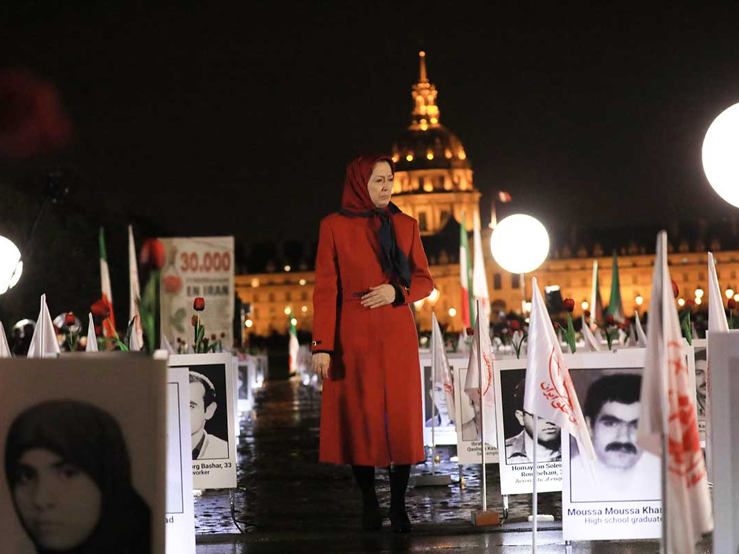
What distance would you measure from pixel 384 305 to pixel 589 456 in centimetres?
181

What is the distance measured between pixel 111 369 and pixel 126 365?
0.15ft

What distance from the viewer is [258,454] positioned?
15260 mm

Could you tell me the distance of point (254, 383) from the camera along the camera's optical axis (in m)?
36.6

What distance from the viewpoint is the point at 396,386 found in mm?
7786

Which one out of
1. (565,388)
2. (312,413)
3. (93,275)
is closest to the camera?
(565,388)

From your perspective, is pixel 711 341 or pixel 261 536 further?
pixel 261 536

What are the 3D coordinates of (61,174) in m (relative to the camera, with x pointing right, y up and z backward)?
(-3.61, 1.21, -16.78)

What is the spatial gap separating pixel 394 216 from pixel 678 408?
3.38 m

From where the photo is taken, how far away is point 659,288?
469 centimetres

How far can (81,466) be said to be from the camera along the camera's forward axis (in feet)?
13.8

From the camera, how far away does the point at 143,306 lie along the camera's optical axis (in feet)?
14.0

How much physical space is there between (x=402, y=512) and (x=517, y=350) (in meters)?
1.77

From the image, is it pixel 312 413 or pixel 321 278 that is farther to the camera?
pixel 312 413

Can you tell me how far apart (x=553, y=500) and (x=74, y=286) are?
137ft

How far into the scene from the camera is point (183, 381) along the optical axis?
6910 mm

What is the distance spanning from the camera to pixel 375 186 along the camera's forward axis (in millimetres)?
7727

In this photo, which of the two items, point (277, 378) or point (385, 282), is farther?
point (277, 378)

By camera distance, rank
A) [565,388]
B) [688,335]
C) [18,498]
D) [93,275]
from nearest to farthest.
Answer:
[18,498]
[565,388]
[688,335]
[93,275]

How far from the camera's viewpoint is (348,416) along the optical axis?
307 inches

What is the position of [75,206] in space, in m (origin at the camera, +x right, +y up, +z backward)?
(-11.30, 2.72, -54.92)

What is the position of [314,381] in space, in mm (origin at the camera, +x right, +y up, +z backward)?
(-1648, -3120, -42587)

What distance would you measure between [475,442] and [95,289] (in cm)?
4092
